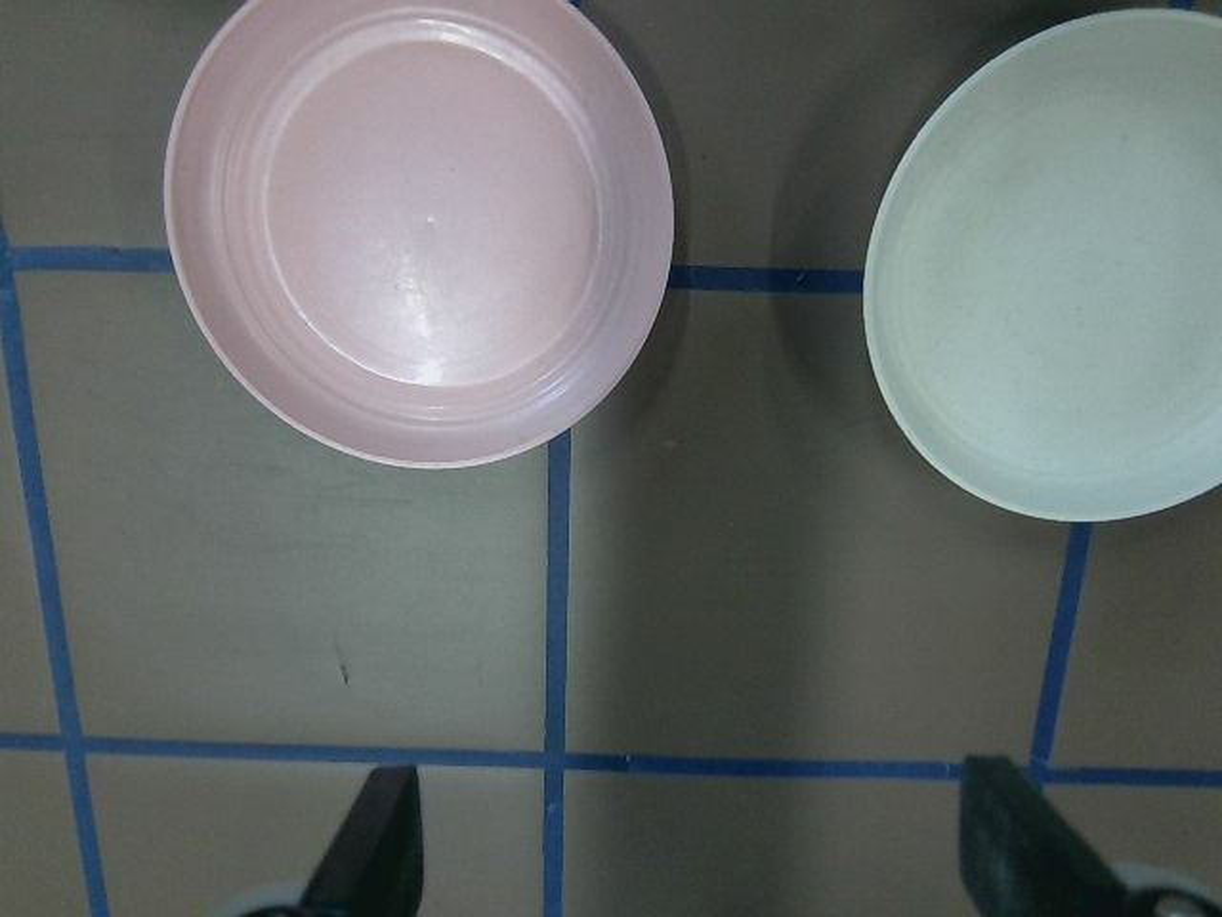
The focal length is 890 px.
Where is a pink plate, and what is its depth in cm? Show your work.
Location: (422, 211)
Edge pixels: (168, 233), (671, 233)
Apparent span = 671 - 168 = 503 px
Physical span: about 19.8 cm
Distance = focal length * physical span / apparent span = 890 * 19.8 / 503 = 35.0 cm
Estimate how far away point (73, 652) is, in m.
0.429
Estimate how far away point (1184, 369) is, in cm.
37.9
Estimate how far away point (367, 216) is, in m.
0.368
